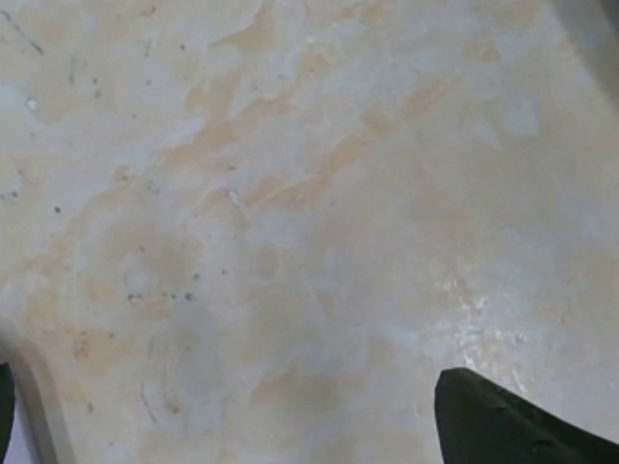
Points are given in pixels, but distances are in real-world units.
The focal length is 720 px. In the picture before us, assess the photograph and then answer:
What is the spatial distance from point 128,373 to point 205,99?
10.4 centimetres

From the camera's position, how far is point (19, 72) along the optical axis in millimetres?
265

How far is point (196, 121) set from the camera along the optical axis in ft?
0.863

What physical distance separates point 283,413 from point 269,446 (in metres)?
0.013

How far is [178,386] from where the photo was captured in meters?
0.251

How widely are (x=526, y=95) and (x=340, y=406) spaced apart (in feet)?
0.419

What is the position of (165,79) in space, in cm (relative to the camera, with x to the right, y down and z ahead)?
(-5.4, -5.6, 26.5)

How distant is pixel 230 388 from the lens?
25.1cm

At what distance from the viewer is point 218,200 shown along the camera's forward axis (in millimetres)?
259

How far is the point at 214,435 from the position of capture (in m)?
0.249

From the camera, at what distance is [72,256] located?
256mm

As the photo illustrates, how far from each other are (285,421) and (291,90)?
4.67 inches

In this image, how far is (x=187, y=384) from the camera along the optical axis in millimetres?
251

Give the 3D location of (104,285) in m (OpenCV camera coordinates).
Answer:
(-0.075, 0.020, 0.255)

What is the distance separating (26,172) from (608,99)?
211 millimetres

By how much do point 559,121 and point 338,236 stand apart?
8.7cm

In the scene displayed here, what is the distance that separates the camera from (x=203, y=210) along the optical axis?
0.259m

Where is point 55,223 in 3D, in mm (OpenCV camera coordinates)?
(-94, -3, 258)
